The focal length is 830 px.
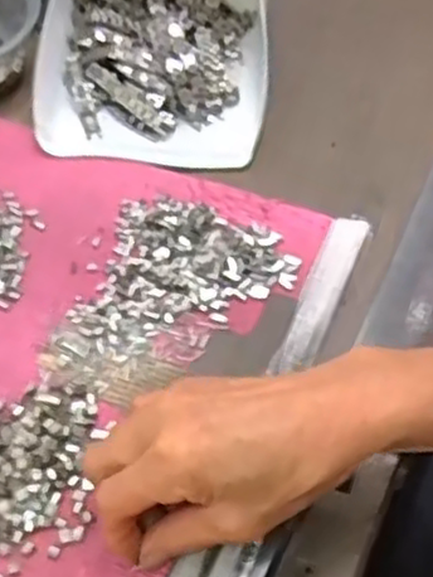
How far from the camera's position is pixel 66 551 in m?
0.387

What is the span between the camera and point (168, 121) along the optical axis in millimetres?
552

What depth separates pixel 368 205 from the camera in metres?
0.524

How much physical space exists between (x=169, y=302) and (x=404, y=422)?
17.0 centimetres

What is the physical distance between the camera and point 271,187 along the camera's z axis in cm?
52.8

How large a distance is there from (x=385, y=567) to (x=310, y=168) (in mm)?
262

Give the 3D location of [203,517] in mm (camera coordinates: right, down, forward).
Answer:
(-6, 97, 350)

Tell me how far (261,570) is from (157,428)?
0.273 feet

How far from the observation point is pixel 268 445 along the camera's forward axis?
1.087 ft

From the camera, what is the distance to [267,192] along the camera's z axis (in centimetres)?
52.6

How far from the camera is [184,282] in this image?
469 millimetres

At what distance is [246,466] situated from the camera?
1.080 ft

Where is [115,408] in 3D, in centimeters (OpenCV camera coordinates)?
(-5.3, 6.3, 43.1)

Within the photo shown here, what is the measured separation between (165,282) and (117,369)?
2.34 inches

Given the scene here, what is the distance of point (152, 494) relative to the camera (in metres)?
0.337

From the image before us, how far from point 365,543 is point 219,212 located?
213mm

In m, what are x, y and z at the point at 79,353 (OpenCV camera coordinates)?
(-0.074, 0.035, 0.448)

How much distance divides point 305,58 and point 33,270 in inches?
9.64
